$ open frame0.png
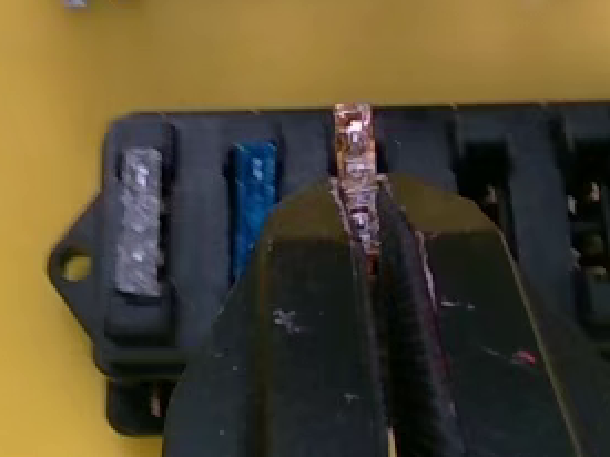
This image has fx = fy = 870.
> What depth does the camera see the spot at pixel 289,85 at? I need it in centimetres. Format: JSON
{"value_cm": 15.7}
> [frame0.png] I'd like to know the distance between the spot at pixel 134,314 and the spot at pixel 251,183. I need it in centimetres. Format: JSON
{"value_cm": 2.5}
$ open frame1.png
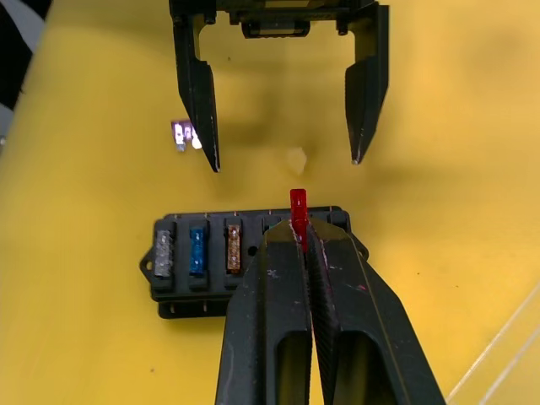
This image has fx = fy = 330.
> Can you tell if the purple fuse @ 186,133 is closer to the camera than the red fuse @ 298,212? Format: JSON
{"value": false}
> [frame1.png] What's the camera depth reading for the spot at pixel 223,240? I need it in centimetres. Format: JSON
{"value_cm": 15.3}
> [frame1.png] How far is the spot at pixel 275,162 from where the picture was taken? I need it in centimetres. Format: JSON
{"value_cm": 19.2}
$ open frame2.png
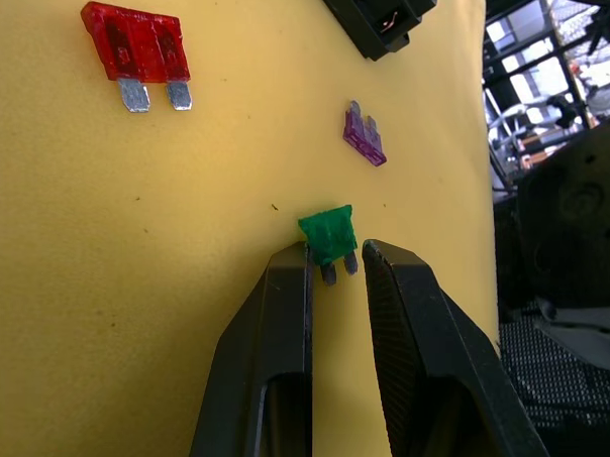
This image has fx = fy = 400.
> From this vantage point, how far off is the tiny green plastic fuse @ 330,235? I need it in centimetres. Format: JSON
{"value_cm": 10.1}
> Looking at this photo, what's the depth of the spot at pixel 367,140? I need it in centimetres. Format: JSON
{"value_cm": 13.1}
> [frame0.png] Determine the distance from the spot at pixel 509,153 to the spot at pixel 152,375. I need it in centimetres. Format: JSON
{"value_cm": 6.0}
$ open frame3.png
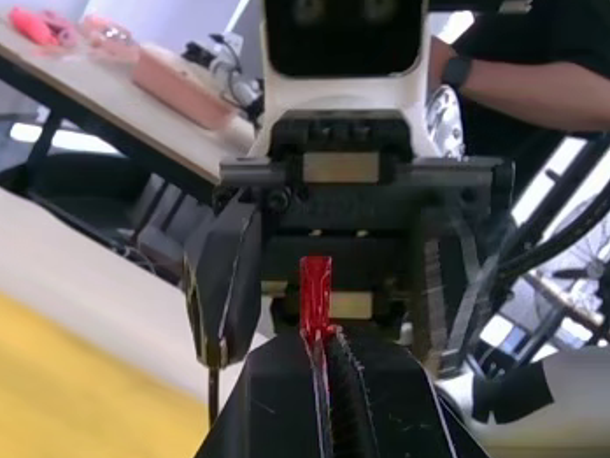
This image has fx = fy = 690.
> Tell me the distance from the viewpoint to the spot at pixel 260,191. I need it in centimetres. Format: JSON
{"value_cm": 19.6}
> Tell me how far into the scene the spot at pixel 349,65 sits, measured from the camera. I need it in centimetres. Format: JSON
{"value_cm": 18.9}
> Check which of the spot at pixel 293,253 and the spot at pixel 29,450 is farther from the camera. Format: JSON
{"value": "spot at pixel 29,450"}
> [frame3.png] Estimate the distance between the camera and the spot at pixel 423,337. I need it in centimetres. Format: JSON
{"value_cm": 14.5}
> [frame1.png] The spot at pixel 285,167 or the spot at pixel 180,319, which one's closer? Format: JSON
{"value": "spot at pixel 180,319"}
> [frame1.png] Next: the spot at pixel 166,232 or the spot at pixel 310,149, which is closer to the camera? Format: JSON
{"value": "spot at pixel 166,232"}
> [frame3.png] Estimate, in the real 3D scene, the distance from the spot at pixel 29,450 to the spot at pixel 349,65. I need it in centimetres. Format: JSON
{"value_cm": 26.9}
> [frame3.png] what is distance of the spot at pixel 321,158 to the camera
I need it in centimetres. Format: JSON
{"value_cm": 18.9}
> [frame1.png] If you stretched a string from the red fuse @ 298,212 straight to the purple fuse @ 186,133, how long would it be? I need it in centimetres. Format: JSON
{"value_cm": 12.3}
